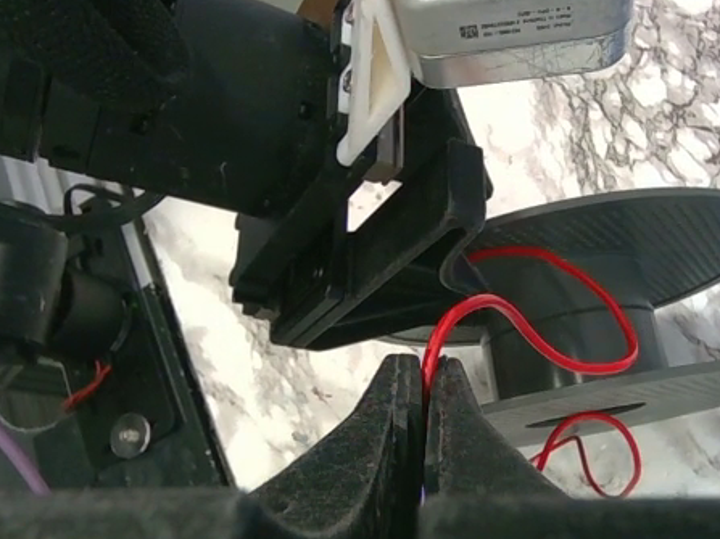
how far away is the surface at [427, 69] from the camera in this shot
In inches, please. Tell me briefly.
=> Roughly 5.4 inches from the viewpoint.
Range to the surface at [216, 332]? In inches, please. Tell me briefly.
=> The depth is 19.8 inches.
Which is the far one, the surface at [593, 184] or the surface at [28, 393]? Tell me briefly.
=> the surface at [28, 393]
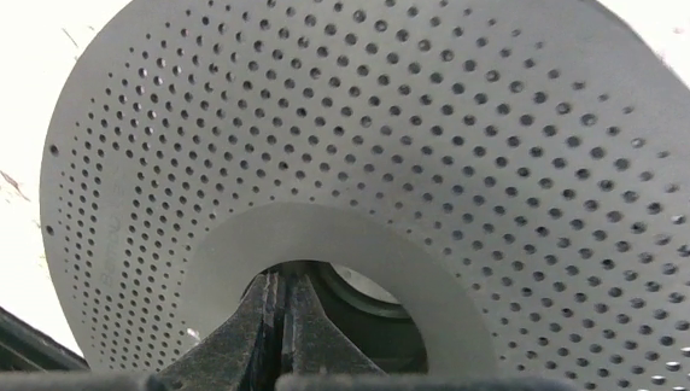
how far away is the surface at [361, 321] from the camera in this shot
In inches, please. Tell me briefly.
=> Roughly 5.6 inches from the viewpoint.
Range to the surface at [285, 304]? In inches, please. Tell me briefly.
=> The depth is 4.4 inches.
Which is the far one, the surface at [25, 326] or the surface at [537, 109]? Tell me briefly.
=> the surface at [25, 326]
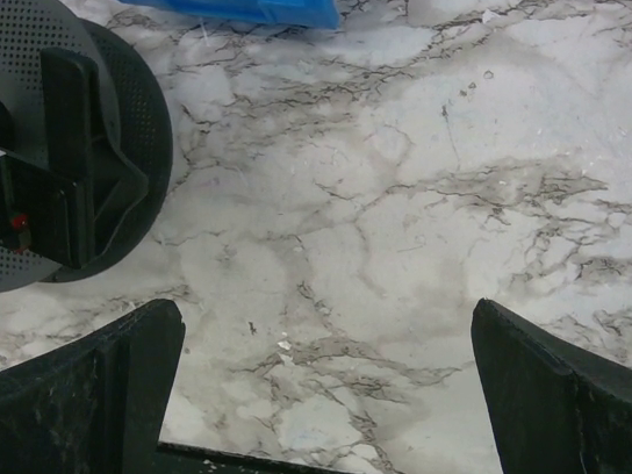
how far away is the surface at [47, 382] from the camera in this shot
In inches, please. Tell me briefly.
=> Roughly 3.4 inches from the viewpoint.
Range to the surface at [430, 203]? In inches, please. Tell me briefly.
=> The depth is 12.9 inches.
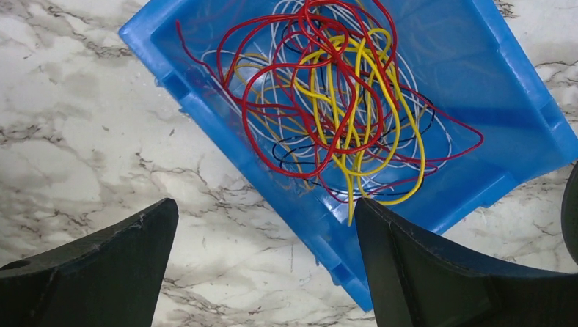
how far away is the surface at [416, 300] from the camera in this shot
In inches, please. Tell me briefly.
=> Roughly 3.4 inches from the viewpoint.
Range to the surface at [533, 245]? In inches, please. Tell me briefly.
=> The depth is 12.4 inches.
